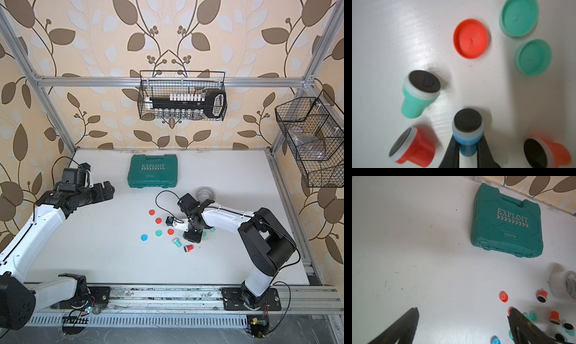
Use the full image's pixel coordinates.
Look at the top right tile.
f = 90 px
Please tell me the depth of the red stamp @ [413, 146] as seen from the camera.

Close to 8.5 cm.

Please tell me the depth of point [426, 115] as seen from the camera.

Close to 9.6 cm.

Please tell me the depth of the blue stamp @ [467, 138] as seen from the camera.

Close to 7.1 cm.

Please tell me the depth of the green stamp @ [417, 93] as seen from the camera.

Close to 6.5 cm.

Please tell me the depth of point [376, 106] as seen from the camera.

Close to 9.6 cm.

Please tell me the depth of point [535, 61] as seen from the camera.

Close to 7.6 cm.

